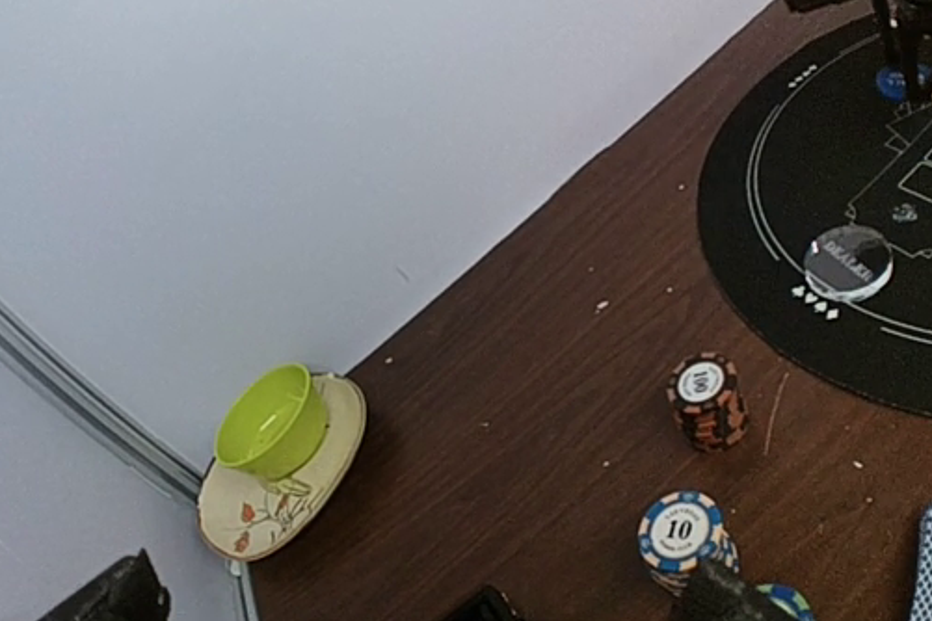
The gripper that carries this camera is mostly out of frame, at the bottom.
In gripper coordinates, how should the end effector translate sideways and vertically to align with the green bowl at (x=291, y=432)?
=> Left 0.104m, down 0.232m
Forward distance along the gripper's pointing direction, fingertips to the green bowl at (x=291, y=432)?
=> Roughly 0.337m
